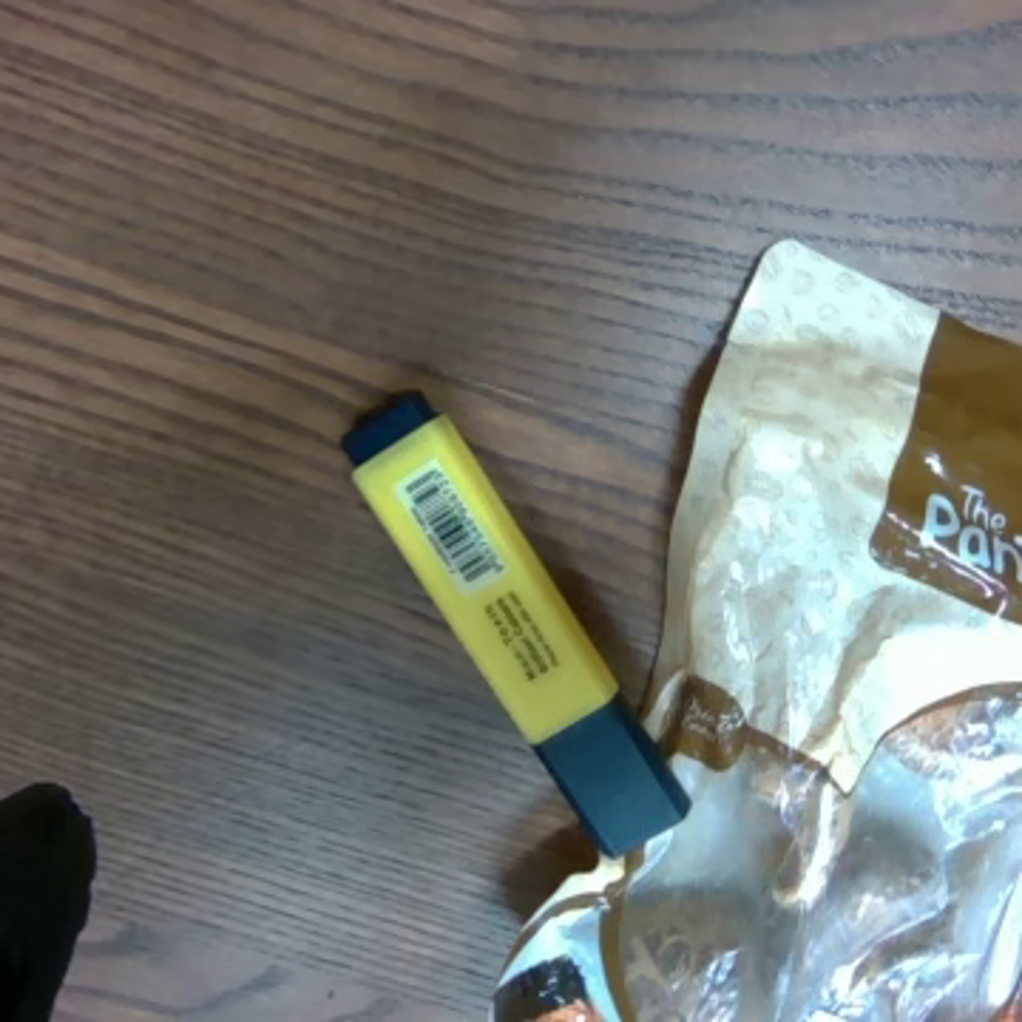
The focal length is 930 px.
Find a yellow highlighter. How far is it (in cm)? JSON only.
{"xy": [418, 472], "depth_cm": 20.3}
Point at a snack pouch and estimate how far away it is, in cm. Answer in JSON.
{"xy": [997, 569], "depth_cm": 19.6}
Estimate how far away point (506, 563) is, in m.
0.205
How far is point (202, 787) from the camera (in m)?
0.234
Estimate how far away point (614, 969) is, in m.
0.223
